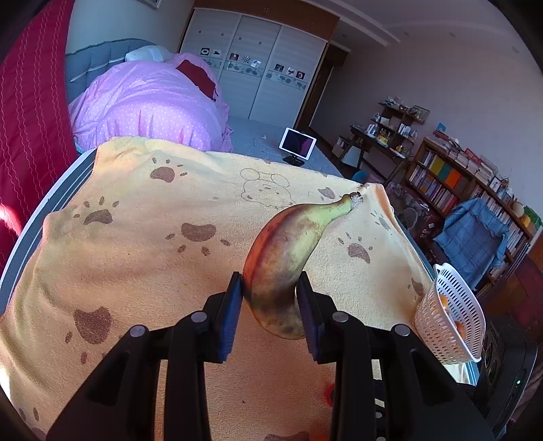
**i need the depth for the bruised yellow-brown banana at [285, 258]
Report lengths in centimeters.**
10.0 cm

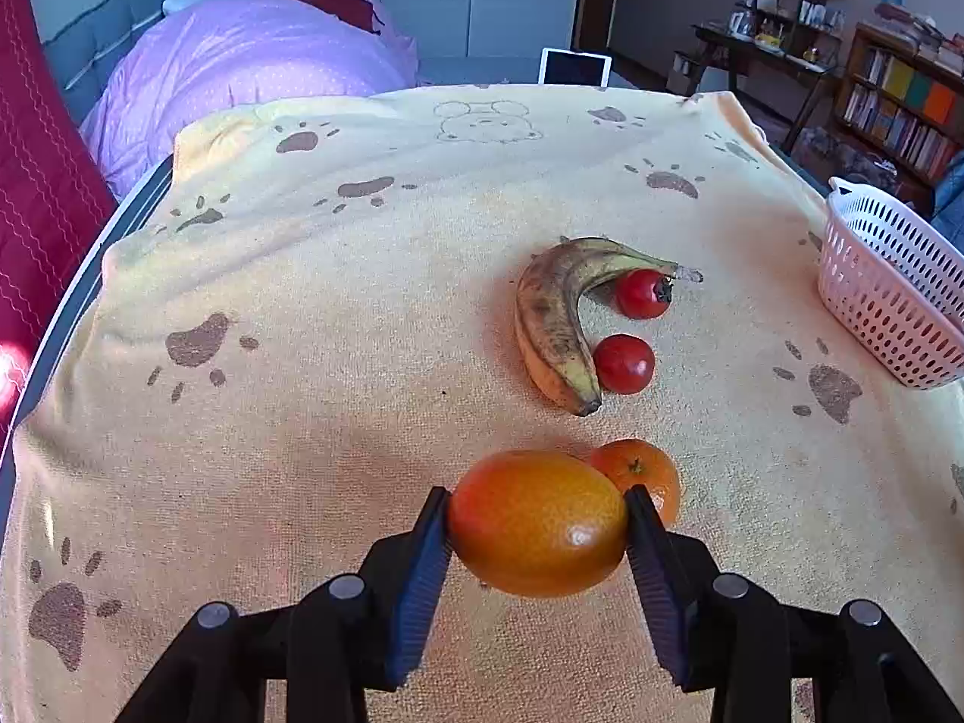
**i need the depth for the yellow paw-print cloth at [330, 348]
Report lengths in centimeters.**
21.6 cm

